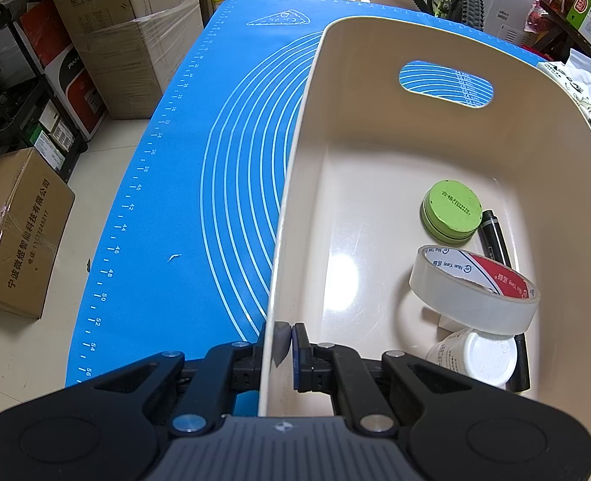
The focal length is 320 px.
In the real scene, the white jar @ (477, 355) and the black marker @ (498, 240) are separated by 12.5 cm, point to point.
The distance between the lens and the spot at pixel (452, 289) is 14.4 cm.
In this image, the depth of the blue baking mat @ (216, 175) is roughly 25.7 cm.
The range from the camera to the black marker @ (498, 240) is 22.0 cm.
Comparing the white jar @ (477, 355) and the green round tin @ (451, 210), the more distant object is the green round tin.
